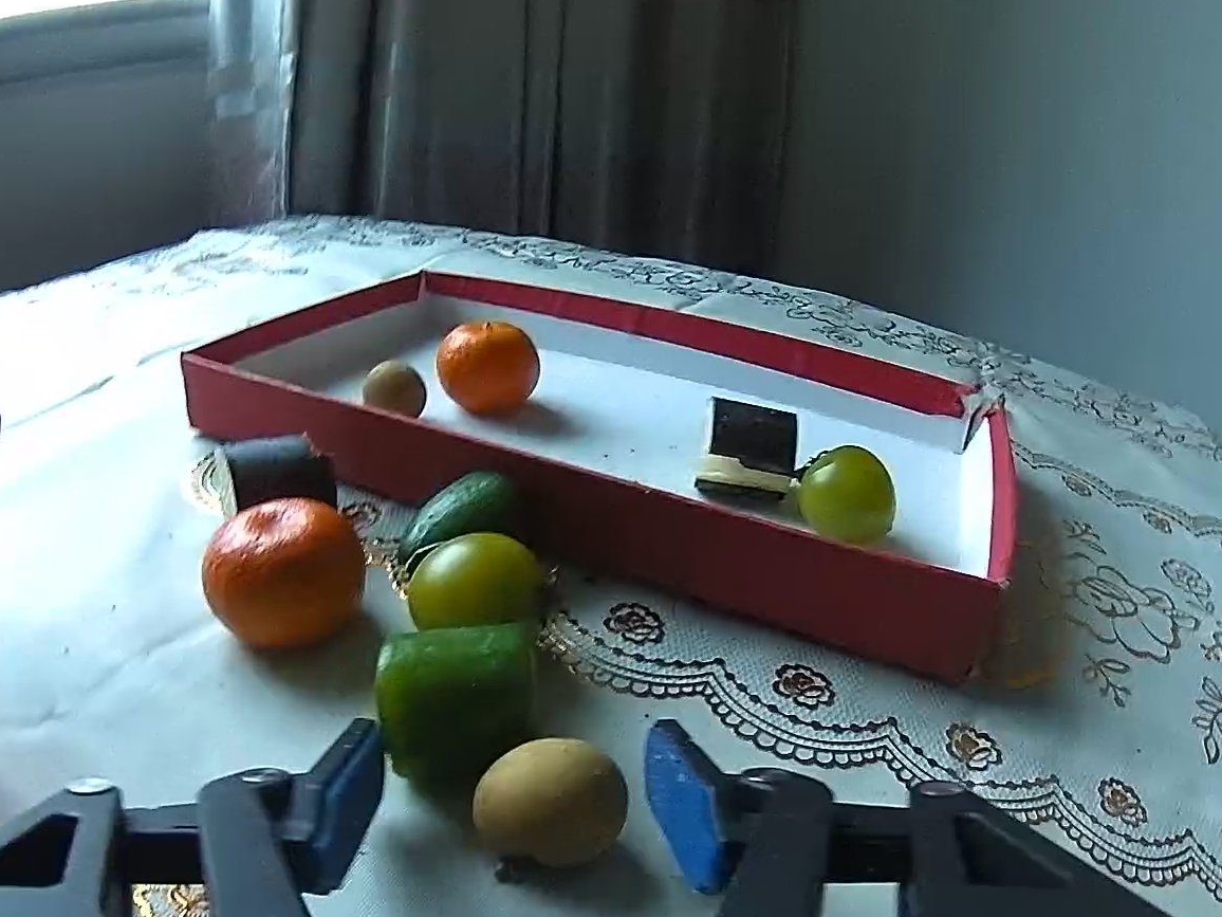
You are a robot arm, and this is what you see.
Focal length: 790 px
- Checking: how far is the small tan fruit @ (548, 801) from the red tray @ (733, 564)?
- Close to 4.0 inches.
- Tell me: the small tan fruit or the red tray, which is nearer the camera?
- The small tan fruit is closest.
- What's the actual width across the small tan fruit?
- Just about 1.2 inches.
